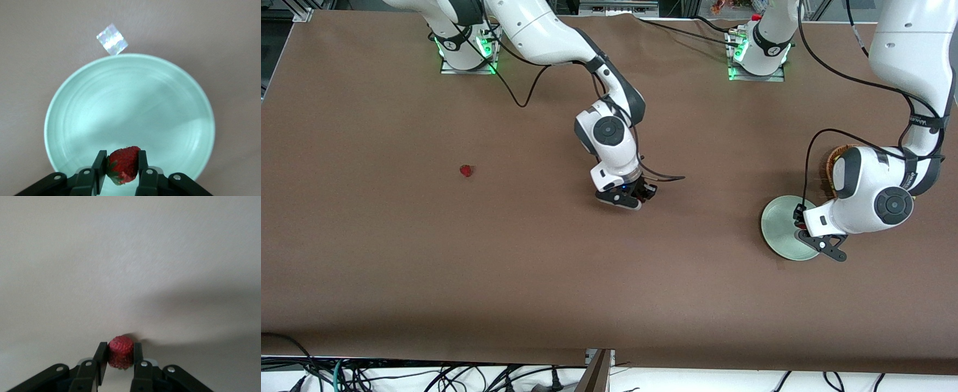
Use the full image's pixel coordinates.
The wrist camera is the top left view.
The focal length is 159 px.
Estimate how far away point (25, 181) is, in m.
0.218
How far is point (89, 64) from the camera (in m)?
0.162
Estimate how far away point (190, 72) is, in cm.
19.1
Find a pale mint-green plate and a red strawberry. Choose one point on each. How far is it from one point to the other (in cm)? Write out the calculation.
Pale mint-green plate: at (130, 102), depth ≈ 19.1 cm
Red strawberry: at (124, 165), depth ≈ 13.8 cm
Gap across the image ≈ 5.4 cm
Depth gap = 19.1 − 13.8 = 5.3 cm
Distance = √(gap across the image² + depth gap²) = √(5.4² + 5.3²) = 7.6 cm
